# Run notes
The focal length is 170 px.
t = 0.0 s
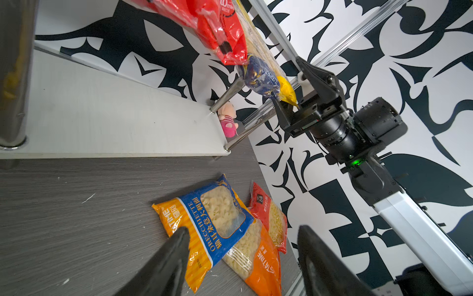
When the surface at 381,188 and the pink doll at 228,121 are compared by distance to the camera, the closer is the surface at 381,188.
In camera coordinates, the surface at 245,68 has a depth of 0.188 m.
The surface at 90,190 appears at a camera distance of 0.314 m.
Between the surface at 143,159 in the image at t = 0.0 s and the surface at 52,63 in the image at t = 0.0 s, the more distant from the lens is the surface at 143,159 in the image at t = 0.0 s.
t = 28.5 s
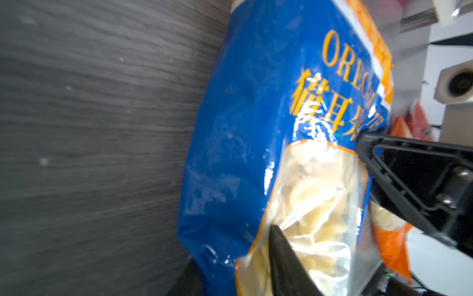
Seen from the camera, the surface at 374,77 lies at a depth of 0.120 m.
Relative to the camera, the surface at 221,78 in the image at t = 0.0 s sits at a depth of 0.691 m.
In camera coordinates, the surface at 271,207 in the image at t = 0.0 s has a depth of 0.675 m.
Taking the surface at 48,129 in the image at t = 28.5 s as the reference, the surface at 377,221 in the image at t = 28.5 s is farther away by 0.240 m.
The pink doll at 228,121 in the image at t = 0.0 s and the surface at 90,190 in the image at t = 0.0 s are 0.491 m apart.
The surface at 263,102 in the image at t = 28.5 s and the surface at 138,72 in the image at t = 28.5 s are 0.059 m apart.
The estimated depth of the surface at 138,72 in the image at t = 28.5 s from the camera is 0.076 m.
